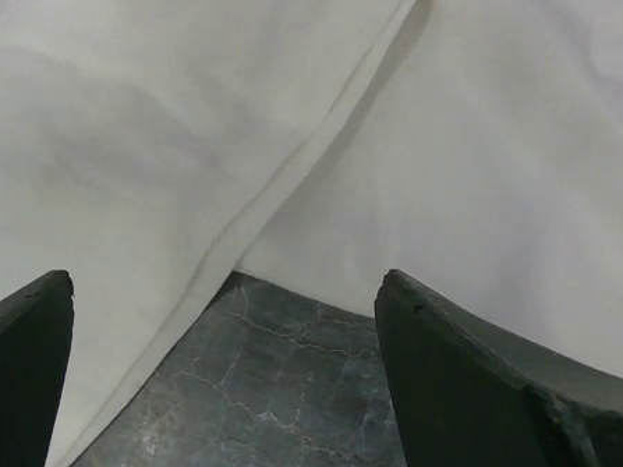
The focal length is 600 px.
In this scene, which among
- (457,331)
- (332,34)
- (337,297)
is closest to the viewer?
(457,331)

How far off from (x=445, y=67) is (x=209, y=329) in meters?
0.142

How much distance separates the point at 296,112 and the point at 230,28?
0.172 feet

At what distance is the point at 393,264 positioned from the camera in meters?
0.237

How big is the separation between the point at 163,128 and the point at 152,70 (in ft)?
0.100

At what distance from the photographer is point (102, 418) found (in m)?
0.244

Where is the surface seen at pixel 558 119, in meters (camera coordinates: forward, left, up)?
(0.239, -0.091, 0.043)

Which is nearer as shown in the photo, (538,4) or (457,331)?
(457,331)

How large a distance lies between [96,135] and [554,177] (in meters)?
0.193

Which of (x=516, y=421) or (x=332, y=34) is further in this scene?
(x=332, y=34)

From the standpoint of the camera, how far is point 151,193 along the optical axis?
25.8 cm

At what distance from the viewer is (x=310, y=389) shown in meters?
0.235

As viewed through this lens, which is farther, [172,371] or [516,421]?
[172,371]

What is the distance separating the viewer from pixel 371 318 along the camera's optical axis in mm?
236

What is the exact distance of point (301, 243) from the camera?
244mm

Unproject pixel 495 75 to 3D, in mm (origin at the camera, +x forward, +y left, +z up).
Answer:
(245, -71, 62)

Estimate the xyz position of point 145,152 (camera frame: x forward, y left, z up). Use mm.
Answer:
(263, 75, 36)

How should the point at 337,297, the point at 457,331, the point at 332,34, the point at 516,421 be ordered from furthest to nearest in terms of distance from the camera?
1. the point at 332,34
2. the point at 337,297
3. the point at 457,331
4. the point at 516,421

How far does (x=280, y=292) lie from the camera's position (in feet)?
0.799

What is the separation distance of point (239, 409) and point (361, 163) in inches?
4.29

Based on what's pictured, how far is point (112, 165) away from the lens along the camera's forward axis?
10.41 inches

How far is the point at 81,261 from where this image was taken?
0.259 metres

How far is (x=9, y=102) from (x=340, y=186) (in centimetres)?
17.1
